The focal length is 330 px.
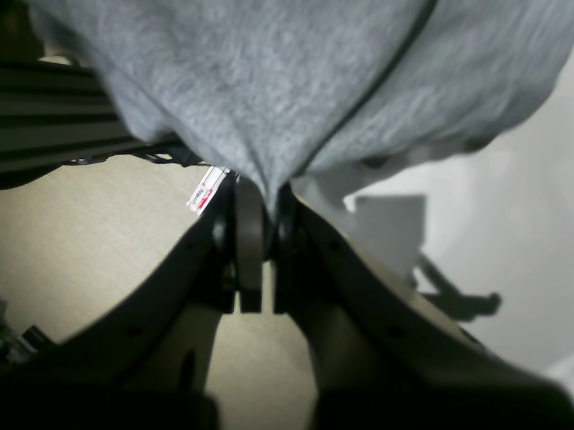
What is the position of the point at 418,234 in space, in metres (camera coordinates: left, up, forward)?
(-0.087, -0.013, 0.227)

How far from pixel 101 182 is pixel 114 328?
1261 millimetres

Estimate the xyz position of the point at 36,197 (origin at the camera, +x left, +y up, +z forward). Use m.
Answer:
(0.988, 0.069, 1.208)

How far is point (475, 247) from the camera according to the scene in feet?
0.732

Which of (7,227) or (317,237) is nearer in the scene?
(317,237)

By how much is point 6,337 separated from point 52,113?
1656 millimetres

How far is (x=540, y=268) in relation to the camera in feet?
0.719

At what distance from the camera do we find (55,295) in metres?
1.343

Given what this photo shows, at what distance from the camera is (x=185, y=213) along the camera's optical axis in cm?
111.3

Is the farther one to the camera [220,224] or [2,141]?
[2,141]

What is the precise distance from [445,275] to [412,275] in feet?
0.067

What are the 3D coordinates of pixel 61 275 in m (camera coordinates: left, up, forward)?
(0.949, -0.256, 1.302)

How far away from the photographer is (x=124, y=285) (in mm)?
1256

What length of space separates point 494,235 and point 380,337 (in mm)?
197

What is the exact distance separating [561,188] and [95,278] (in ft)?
4.758

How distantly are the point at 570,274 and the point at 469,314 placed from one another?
0.063m

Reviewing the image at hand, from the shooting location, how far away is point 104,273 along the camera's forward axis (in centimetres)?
125.5

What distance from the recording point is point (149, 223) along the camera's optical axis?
1.150m

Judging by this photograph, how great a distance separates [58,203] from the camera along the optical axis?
1.196 m

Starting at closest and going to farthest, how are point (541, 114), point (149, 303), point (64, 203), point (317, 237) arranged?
point (149, 303), point (317, 237), point (541, 114), point (64, 203)

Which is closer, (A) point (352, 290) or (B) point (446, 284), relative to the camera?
(A) point (352, 290)

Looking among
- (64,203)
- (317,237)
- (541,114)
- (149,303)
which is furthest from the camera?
(64,203)

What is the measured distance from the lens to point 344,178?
226 millimetres
